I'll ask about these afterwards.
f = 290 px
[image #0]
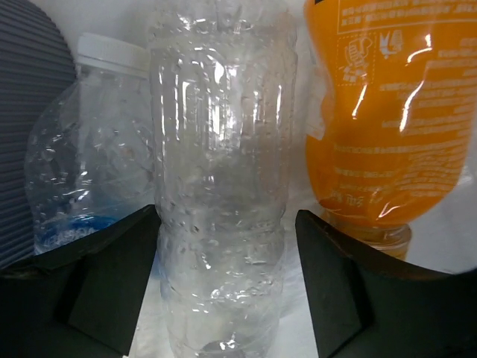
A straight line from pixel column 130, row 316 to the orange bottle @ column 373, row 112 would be 11.4 centimetres long.
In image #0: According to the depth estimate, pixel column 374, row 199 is 10.8 centimetres from the camera.
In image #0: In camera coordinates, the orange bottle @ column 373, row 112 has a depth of 9.6 centimetres.
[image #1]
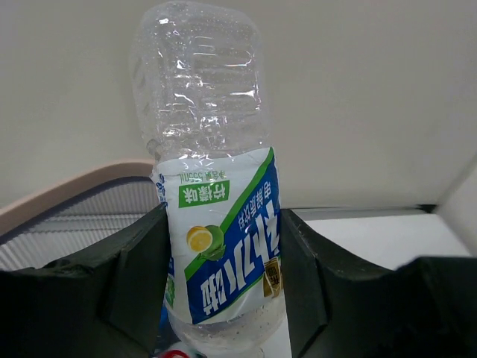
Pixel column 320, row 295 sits 7.2 centimetres from the camera.
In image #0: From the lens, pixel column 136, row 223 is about 11.8 centimetres away.
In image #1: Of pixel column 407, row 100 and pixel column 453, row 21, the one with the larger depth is pixel column 407, row 100.
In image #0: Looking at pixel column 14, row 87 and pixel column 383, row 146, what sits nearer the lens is pixel column 383, row 146.
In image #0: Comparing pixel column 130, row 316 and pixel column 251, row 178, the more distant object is pixel column 251, row 178.
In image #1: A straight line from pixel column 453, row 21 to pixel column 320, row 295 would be 59.9 centimetres long.
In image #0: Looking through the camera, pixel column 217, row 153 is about 12.6 centimetres away.
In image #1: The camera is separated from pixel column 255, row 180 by 14.4 centimetres.
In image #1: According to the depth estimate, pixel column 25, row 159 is 54.1 centimetres from the camera.
